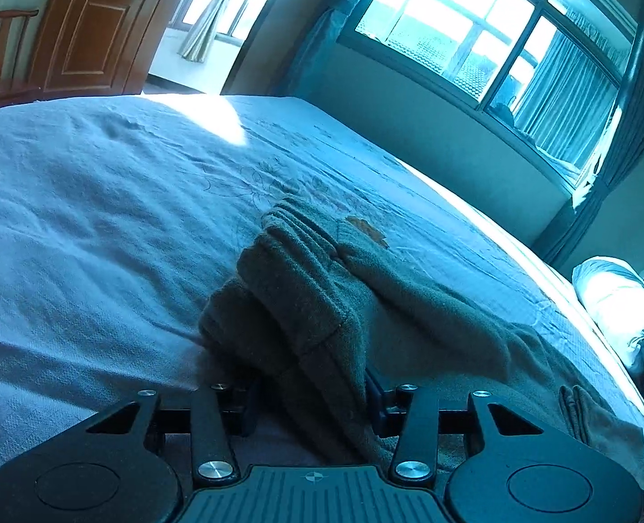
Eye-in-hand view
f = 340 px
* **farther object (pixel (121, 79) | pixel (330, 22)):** pixel (121, 79)
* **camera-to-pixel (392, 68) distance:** 5.0ft
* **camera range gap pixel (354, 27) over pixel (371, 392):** 4.5ft
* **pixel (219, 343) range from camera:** 0.5ft
